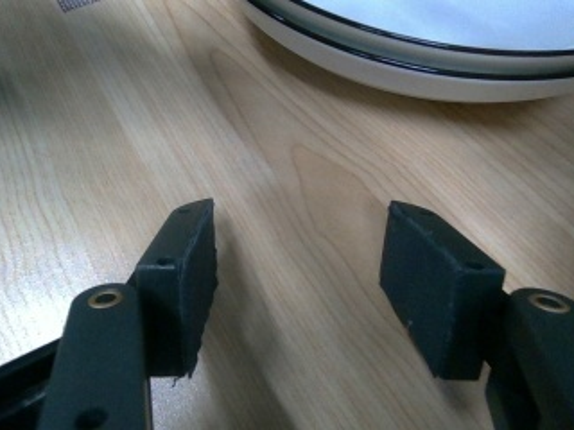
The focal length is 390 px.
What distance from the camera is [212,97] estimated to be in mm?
143

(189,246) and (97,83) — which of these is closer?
(189,246)

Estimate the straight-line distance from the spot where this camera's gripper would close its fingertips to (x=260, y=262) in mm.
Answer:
10

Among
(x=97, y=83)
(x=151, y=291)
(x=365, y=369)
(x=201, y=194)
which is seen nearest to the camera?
(x=151, y=291)

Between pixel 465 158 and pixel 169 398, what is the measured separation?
11.7 centimetres

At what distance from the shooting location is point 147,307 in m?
0.066

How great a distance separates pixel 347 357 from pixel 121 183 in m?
0.086

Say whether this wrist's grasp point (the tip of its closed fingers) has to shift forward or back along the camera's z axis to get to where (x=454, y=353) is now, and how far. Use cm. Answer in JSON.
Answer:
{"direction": "back", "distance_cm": 4.0}

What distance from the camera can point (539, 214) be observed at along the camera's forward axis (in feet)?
0.412

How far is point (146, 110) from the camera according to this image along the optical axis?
0.138m

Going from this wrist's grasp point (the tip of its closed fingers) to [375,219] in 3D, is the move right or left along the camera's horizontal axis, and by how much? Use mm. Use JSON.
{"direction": "right", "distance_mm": 26}

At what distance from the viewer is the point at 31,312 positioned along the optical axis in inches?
3.94

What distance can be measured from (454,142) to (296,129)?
0.055 metres

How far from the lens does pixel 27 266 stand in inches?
4.19

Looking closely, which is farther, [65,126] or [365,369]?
[65,126]

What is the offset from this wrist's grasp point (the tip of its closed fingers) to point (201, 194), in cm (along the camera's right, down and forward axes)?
(-2.8, -1.5, 0.9)

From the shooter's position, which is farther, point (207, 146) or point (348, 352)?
point (207, 146)

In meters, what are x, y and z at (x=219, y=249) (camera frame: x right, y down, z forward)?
(-0.020, 0.010, 0.113)

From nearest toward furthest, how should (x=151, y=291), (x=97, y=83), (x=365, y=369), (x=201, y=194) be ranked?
(x=151, y=291) < (x=365, y=369) < (x=201, y=194) < (x=97, y=83)

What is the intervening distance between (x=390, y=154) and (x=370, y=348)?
6.5 cm

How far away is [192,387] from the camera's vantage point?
0.094 m

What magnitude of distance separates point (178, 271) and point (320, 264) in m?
0.055

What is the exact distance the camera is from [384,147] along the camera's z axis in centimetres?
13.5

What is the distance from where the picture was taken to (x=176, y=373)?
68 mm

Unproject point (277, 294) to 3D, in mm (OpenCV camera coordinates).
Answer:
(-3, 22, 107)

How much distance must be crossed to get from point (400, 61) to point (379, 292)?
0.209ft

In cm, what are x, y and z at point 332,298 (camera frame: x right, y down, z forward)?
(1.2, 2.3, 10.8)
